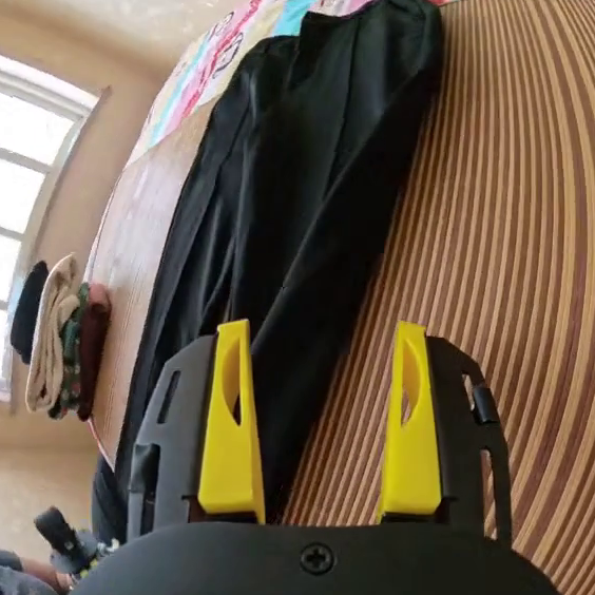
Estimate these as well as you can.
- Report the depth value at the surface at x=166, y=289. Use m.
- Roughly 0.424 m from the viewpoint.
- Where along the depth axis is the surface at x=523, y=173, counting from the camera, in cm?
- I'd say 15.3 cm.
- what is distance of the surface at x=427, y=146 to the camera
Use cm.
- Estimated at 20.8 cm.
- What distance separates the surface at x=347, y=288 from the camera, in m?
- It's about 0.203 m away.
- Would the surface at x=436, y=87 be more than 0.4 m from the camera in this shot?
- no
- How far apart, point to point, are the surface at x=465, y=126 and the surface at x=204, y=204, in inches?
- About 13.4 in apart.
